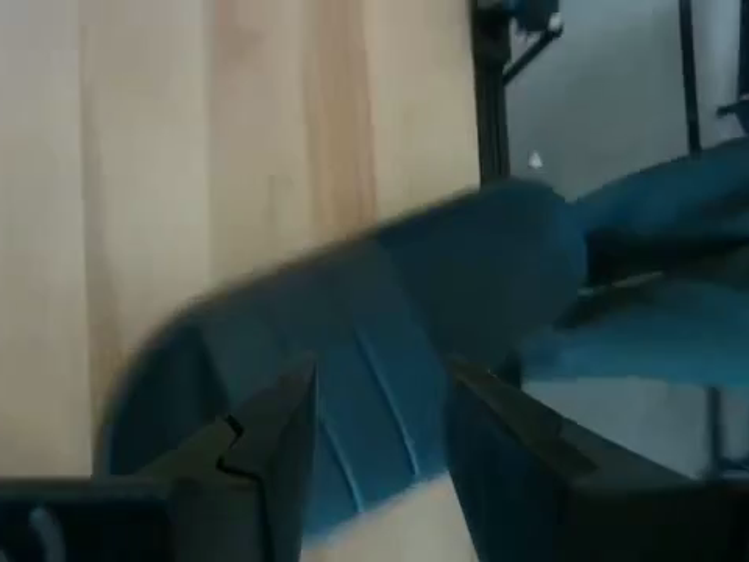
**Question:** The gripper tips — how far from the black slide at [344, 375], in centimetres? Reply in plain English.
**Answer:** I'd put it at 8.1 centimetres.

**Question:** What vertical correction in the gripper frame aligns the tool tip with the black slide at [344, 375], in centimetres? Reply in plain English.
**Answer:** Move the gripper 4.0 centimetres down.

